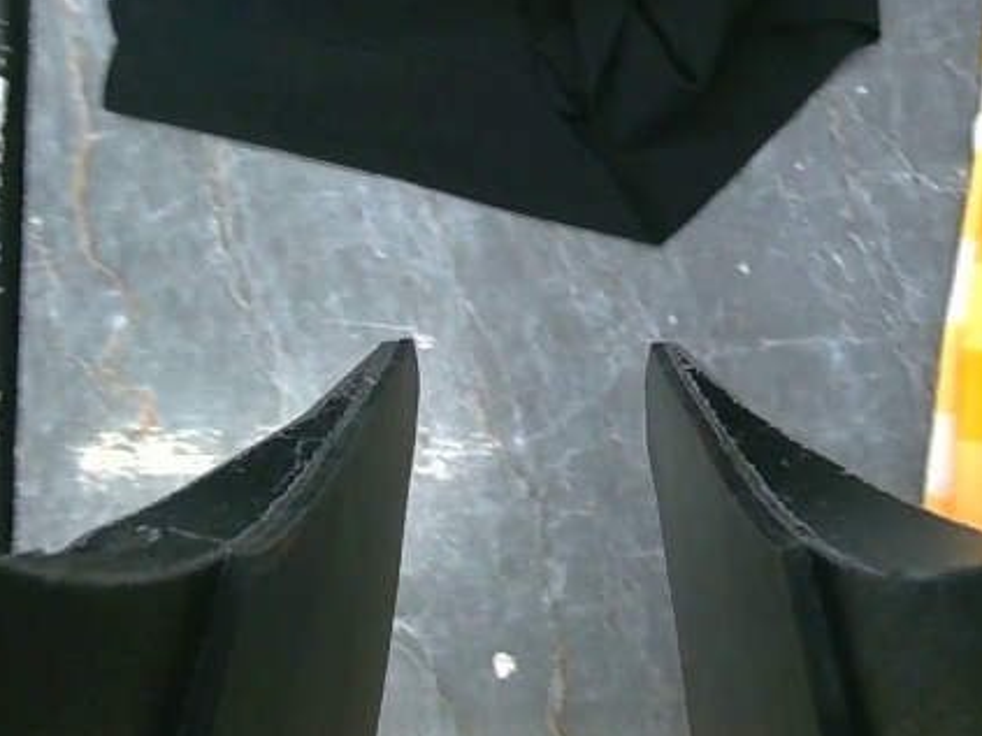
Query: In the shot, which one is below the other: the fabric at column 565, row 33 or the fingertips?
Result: the fingertips
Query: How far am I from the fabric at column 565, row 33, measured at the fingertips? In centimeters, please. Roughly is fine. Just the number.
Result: 14
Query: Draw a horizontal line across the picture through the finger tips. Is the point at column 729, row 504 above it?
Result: no
